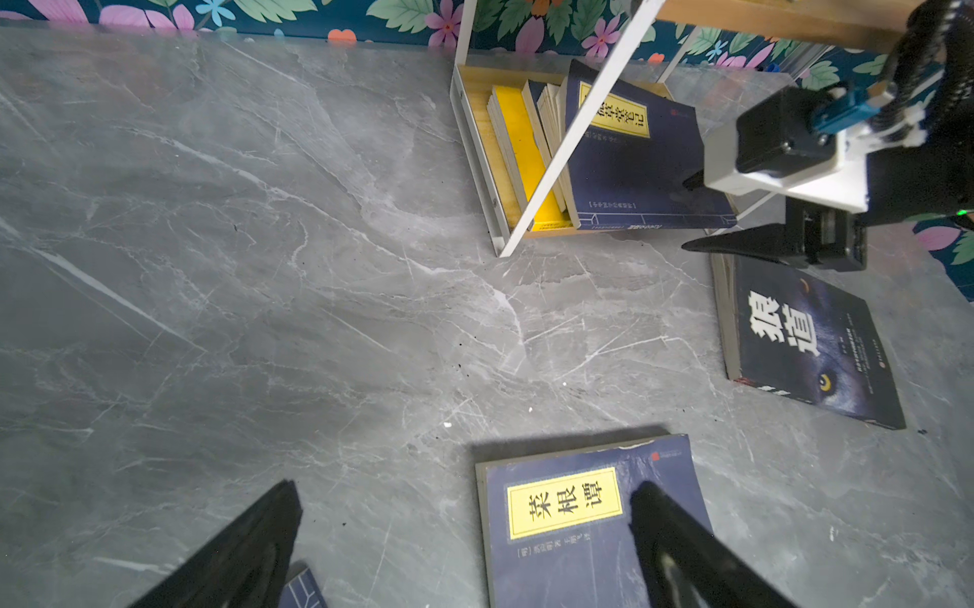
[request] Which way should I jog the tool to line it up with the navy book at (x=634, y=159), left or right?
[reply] right
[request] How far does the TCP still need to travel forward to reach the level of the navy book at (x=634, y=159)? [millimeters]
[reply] 258
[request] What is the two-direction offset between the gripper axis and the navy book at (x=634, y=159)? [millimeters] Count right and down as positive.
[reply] 143, -61
